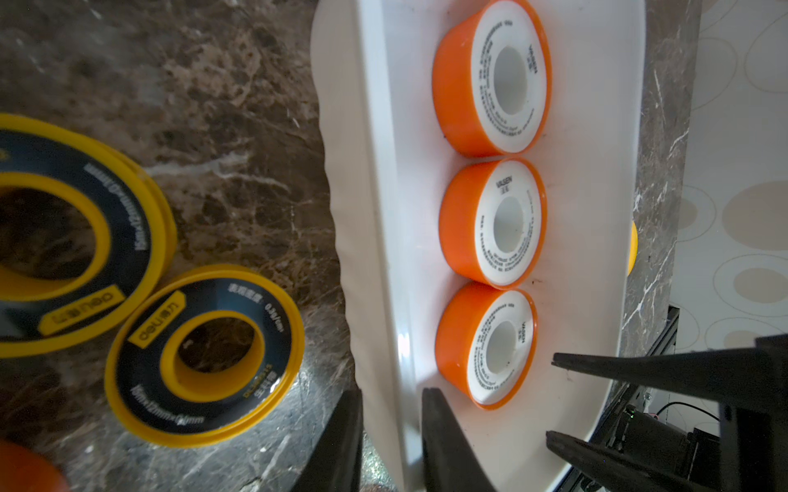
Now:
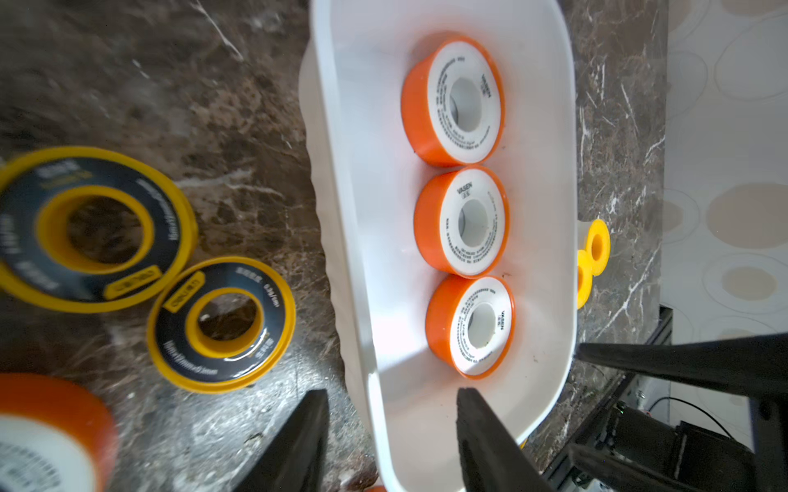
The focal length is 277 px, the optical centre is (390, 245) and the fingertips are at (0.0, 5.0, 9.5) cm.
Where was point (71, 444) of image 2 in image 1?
out of view
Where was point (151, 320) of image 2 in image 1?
[111, 360]
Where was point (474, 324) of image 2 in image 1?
[494, 344]
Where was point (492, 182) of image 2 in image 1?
[531, 176]
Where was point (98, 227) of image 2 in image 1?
[31, 228]
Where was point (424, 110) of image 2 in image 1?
[465, 85]
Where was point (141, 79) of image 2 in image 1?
[92, 20]
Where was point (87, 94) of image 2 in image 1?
[8, 37]
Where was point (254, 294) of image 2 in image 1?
[252, 317]
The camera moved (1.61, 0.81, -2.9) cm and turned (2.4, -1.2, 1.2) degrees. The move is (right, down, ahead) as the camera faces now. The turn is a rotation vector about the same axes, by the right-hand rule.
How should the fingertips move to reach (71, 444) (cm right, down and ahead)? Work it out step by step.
In image 1: out of view, so can't triangulate
Depth ≈ 9.2 cm
Right of the camera ≈ -10.6 cm
Down from the camera ≈ 6.3 cm
Offset = (right, down, depth) − fingertips = (-10.6, 6.3, 9.2) − (0.0, 5.0, 9.5) = (-10.6, 1.3, -0.3) cm
Between the fingers? no
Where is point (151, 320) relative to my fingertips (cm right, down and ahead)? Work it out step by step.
In image 1: (111, 360)
Lens distortion: small
With the camera's turn undone = (111, 360) rotated by (-2.4, 1.2, -1.2) degrees = (120, 377)
Disparity in y = 377 − 320 = 57 px
Pixels from centre = 377 − 245 = 132 px
Depth = (focal length × move down − pixels from centre × move ahead) ÷ disparity = (277 × 0.81 − 132 × (-2.9)) ÷ 57 = (224.37 − (-382.8)) ÷ 57 = 607.17 ÷ 57 = 10.7 cm
Right of the camera ≈ -9.3 cm
Down from the camera ≈ 2.7 cm
Offset = (right, down, depth) − fingertips = (-9.3, 2.7, 10.7) − (0.0, 5.0, 9.5) = (-9.3, -2.3, 1.2) cm
Between the fingers? no
